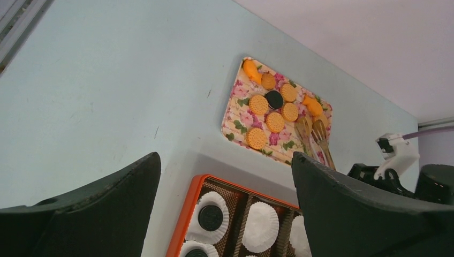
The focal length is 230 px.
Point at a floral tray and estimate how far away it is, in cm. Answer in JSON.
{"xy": [240, 120], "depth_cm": 51.1}
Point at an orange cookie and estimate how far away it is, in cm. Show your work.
Pixel: (274, 120)
Opposite edges: (274, 112), (274, 132)
Size in pixels = 132 - 112 = 20 px
Actual size ≈ 4.7 cm
Depth = focal length · actual size / size in pixels = 230 · 4.7 / 20 = 54.0 cm
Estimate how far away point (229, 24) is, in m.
0.56
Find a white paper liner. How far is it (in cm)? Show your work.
Pixel: (205, 236)
Opposite edges: (203, 242), (218, 193)
Size in pixels = √((218 - 203)² + (242 - 193)²) = 51 px
Actual size ≈ 9.0 cm
Depth = focal length · actual size / size in pixels = 230 · 9.0 / 51 = 40.6 cm
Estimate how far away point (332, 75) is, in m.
0.68
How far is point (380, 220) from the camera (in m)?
0.06
